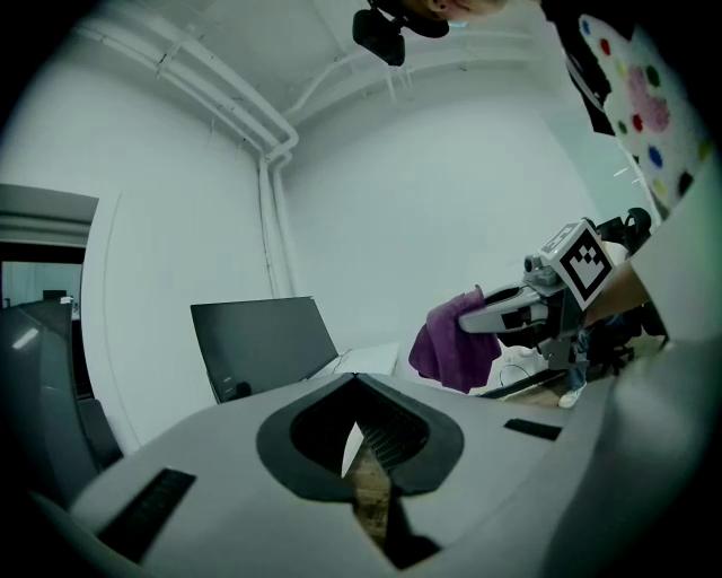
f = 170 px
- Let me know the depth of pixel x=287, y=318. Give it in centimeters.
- around 71.8 cm
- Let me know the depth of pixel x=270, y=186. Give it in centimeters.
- around 149.2 cm
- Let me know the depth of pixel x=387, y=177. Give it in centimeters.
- around 129.4 cm
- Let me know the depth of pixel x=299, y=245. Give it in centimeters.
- around 150.3 cm
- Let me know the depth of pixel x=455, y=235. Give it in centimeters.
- around 114.6 cm
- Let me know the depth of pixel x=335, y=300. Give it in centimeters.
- around 140.3 cm
